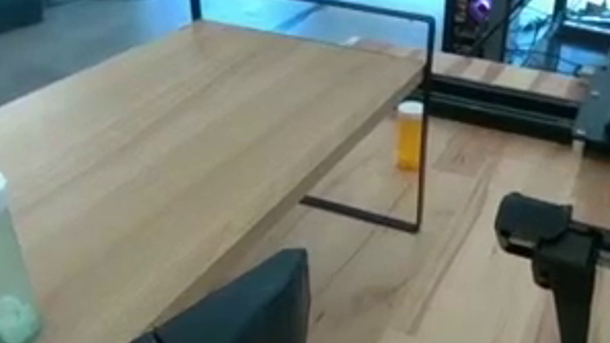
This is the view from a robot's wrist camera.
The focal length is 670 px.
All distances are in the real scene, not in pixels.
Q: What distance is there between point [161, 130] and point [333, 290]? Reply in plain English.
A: The 3D distance between point [161, 130] and point [333, 290] comes to 7.0 inches.
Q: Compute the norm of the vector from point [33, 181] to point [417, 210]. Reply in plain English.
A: The distance of point [33, 181] from point [417, 210] is about 11.9 inches.
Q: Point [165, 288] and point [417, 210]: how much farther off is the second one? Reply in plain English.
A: Subtracting the depth of point [165, 288] from that of point [417, 210] gives 10.8 inches.
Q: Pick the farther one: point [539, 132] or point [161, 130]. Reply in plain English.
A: Between point [539, 132] and point [161, 130], the more distant from the lens is point [539, 132].
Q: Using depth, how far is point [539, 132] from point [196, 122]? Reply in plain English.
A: Straight-line distance, point [539, 132] to point [196, 122]: 16.6 inches.
